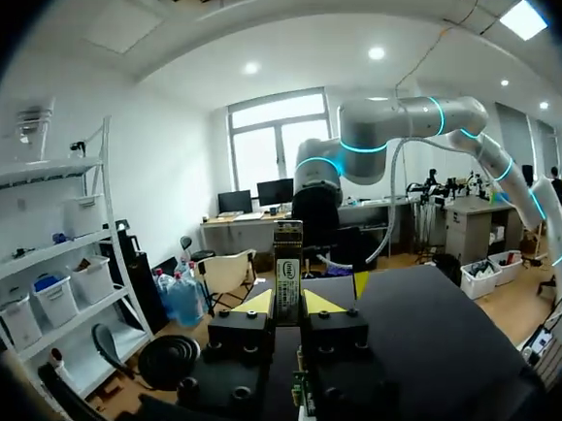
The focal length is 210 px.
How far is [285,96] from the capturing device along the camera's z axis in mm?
2939

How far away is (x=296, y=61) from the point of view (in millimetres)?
1994

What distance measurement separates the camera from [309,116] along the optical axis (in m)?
2.956

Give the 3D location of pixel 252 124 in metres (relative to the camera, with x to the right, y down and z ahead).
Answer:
(-0.480, -1.449, 3.214)

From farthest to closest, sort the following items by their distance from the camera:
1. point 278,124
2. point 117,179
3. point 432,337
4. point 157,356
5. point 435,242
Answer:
point 278,124
point 435,242
point 117,179
point 157,356
point 432,337

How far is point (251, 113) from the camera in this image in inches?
125.52

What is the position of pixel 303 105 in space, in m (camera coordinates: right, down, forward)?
(0.345, -1.685, 2.946)

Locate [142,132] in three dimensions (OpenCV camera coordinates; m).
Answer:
(-1.618, -0.914, 1.848)

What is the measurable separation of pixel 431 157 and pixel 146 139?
3.834 m

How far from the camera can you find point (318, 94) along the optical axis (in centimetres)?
283.8

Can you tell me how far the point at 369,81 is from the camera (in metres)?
2.484

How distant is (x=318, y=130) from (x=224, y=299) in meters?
2.691

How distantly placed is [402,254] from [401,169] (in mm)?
1271

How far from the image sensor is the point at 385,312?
43.1 centimetres

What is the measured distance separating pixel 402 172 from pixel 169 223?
3332 mm

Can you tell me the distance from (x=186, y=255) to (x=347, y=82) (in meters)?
3.382

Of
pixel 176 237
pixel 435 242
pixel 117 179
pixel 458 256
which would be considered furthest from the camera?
pixel 176 237

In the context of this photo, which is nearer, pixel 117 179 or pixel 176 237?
pixel 117 179

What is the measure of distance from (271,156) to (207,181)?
3.673 feet

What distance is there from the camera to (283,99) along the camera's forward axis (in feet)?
9.730

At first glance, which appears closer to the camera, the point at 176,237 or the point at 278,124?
the point at 176,237

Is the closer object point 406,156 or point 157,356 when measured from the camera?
point 157,356

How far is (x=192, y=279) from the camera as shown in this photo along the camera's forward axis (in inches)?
65.31
